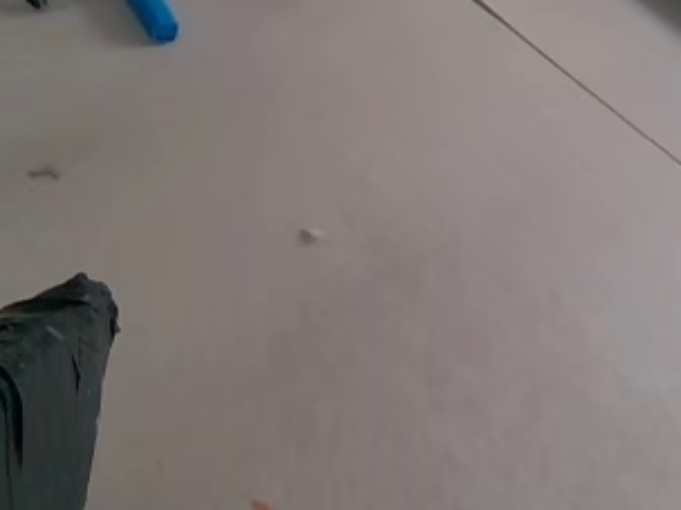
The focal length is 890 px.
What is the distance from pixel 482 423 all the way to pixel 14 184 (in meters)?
0.147

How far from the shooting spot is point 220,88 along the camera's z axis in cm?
29.4

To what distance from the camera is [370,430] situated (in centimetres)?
22.9

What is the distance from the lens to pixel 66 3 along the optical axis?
0.301m

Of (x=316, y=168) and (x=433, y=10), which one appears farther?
(x=433, y=10)

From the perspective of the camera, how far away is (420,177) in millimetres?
293

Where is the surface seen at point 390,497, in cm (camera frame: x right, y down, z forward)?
(1.2, 6.0, 21.8)

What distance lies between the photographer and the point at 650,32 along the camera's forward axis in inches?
15.37

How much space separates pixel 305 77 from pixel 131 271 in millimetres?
107

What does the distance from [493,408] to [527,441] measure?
1.2 cm

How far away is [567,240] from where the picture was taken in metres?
0.293

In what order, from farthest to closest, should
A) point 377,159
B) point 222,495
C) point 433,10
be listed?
point 433,10
point 377,159
point 222,495

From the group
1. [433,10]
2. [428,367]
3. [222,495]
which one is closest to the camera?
[222,495]

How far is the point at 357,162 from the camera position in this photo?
0.290 metres

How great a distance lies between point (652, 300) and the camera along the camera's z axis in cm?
28.5

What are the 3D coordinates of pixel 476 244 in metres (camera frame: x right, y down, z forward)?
(0.043, -0.003, 0.281)

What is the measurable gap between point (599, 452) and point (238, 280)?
0.359 feet

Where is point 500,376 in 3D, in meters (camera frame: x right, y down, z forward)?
(0.045, 0.034, 0.250)

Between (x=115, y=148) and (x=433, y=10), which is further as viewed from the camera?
(x=433, y=10)

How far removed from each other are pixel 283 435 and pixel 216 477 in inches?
0.81

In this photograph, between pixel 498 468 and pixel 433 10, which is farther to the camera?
pixel 433 10

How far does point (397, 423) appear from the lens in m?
0.232

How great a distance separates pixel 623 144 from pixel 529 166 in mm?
47
